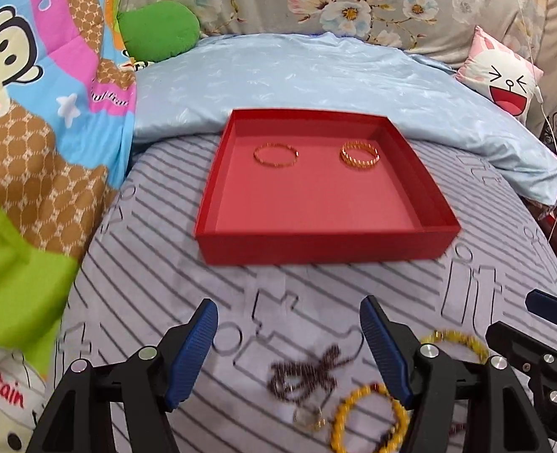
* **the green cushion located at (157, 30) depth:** 25in
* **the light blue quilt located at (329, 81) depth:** 20in
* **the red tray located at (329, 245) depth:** 8in
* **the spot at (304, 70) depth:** 22in
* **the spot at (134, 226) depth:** 10in
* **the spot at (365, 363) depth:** 7in
